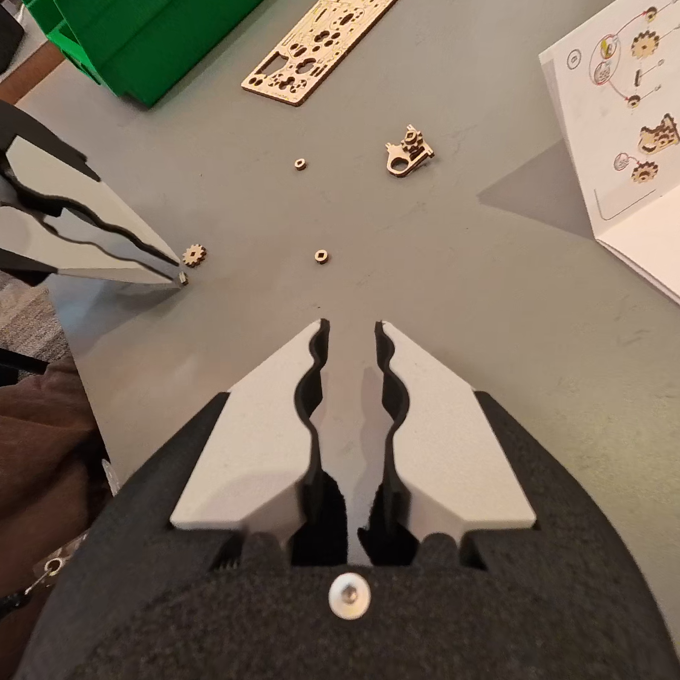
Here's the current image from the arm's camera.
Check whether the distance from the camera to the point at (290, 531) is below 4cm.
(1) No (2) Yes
1
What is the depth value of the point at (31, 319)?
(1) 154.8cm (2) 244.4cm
1
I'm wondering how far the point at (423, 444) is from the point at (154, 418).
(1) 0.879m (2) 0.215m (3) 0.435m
2
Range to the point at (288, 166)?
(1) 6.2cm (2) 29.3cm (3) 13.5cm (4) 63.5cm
2
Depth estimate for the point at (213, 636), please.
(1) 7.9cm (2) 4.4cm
2
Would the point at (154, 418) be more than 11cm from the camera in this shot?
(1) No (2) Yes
2
